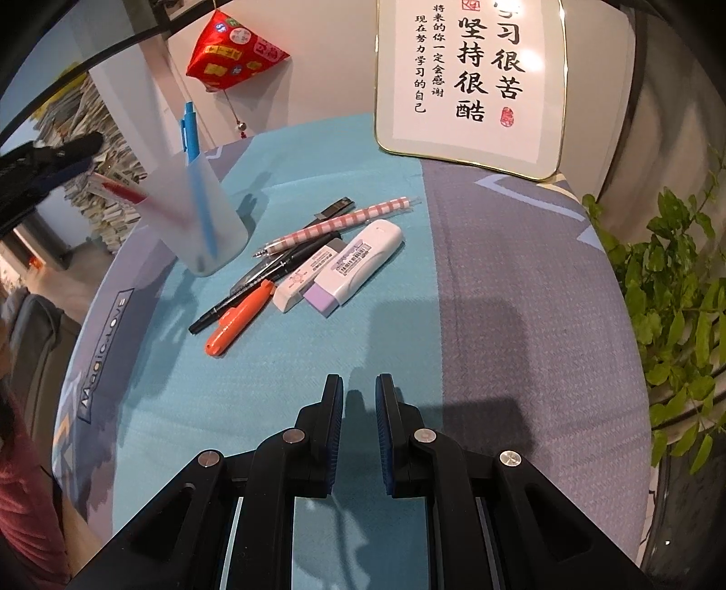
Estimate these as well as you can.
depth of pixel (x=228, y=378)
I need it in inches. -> 6.6 inches
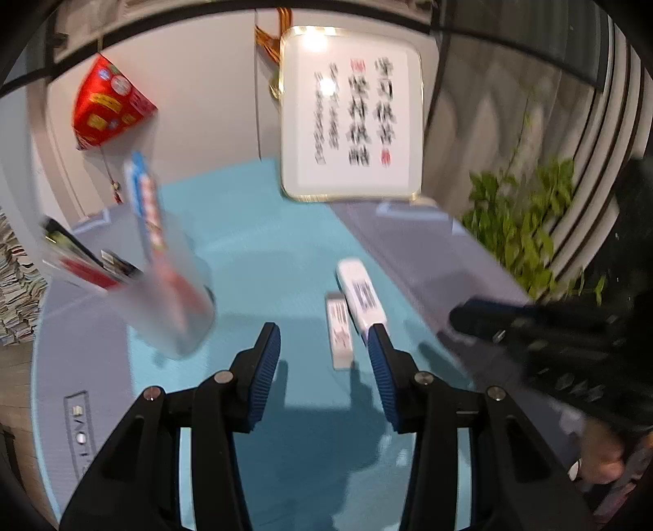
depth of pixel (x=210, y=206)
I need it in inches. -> 11.8 inches
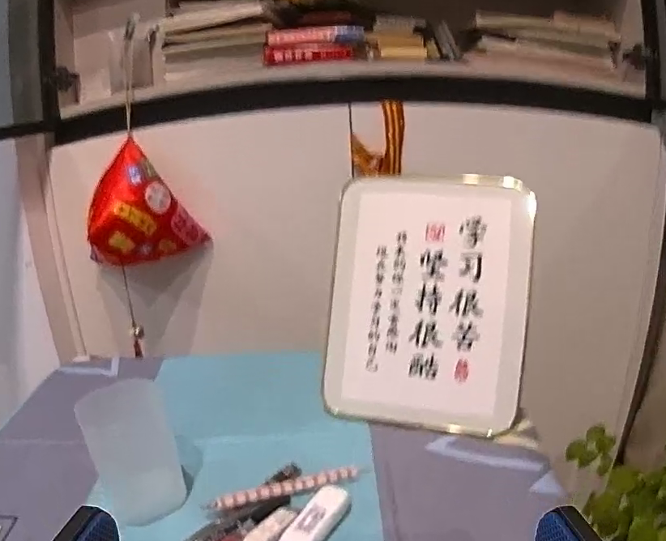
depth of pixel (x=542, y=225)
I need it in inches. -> 30.0 inches
